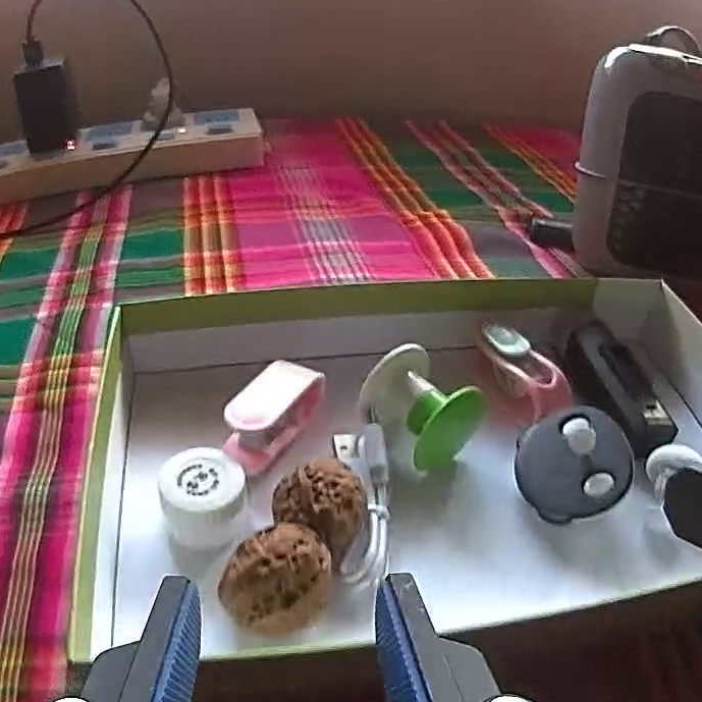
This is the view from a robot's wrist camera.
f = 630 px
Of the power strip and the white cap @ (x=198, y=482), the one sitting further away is the power strip.
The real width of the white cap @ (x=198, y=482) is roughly 26 millimeters.
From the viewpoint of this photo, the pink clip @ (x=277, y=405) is 204 millimeters away.
